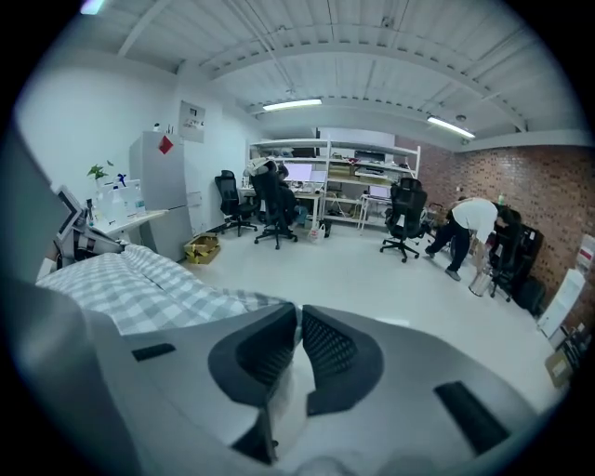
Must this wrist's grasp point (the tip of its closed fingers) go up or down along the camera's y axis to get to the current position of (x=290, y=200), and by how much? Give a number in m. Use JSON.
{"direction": "up", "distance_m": 0.530}

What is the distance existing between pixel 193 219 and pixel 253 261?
1.213 meters

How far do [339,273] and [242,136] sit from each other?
352.5cm

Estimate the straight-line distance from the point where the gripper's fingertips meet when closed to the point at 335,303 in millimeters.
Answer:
1159

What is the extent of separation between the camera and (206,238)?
171.6 centimetres

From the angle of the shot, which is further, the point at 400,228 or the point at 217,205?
the point at 217,205

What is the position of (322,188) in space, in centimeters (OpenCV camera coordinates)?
(40.7, -90.1, 244.4)

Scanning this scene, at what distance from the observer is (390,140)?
4.558 meters

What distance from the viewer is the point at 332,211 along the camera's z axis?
3.152m

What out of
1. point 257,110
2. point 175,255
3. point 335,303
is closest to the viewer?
point 335,303

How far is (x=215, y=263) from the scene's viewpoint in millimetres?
1509

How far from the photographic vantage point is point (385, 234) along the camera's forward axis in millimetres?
2669

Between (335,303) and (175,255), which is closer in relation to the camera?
(335,303)

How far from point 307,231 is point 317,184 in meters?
0.870

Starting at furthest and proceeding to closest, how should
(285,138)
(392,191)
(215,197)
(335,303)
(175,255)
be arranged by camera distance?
(285,138)
(215,197)
(392,191)
(175,255)
(335,303)

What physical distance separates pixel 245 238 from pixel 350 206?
2.447 m

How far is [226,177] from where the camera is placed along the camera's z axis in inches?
86.23

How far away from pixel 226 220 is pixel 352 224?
9.098 ft

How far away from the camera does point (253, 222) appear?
117.09 inches

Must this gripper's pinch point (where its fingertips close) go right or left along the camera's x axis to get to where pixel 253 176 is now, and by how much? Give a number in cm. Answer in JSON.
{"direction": "left", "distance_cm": 57.8}

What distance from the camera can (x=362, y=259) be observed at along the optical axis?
5.764ft

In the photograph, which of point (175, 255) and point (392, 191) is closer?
point (175, 255)

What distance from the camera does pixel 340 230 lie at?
275.1 centimetres

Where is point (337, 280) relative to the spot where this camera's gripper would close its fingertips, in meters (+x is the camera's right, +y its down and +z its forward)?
(0.390, 0.388, 1.270)

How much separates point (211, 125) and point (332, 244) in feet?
9.188

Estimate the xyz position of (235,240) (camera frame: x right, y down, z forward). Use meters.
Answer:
(-1.032, 0.044, 2.123)

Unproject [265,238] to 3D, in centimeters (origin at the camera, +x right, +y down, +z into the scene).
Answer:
(-56.3, 1.5, 223.7)
